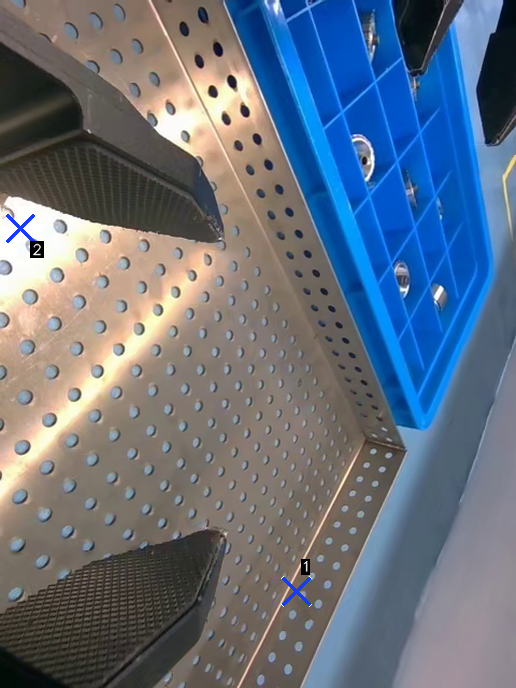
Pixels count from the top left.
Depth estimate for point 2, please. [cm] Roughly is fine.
19
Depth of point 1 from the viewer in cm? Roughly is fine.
35
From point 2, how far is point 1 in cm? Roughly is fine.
33
